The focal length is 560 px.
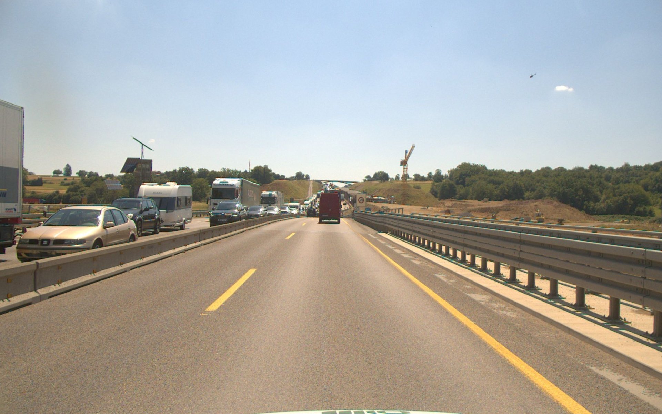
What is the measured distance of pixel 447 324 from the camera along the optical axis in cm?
738

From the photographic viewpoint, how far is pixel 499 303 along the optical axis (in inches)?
360

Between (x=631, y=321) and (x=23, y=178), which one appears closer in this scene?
(x=631, y=321)

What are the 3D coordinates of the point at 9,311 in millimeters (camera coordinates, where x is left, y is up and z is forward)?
(4523, -1419, 7701)

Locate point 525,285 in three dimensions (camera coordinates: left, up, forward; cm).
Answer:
(-363, -149, 1066)

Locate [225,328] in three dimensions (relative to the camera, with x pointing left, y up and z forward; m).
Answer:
(1.37, -1.47, 6.90)

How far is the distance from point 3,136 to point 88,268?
5.77 m

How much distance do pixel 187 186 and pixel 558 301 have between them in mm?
27500

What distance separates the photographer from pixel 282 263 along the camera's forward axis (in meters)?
14.8

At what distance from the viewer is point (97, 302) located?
28.6ft

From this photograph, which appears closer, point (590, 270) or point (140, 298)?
point (590, 270)

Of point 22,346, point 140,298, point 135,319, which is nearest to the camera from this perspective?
point 22,346

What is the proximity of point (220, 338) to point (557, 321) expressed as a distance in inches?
176

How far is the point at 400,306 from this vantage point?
875 cm

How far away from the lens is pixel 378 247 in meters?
20.6

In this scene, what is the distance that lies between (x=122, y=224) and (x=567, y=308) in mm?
11241

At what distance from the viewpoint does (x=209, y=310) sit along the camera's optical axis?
8150mm

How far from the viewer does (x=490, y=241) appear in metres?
12.3

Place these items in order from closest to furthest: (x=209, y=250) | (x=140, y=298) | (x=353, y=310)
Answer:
(x=353, y=310), (x=140, y=298), (x=209, y=250)

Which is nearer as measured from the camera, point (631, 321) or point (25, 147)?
point (631, 321)

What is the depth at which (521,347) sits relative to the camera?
624cm

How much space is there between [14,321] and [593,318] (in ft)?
25.3

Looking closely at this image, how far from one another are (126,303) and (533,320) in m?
6.05
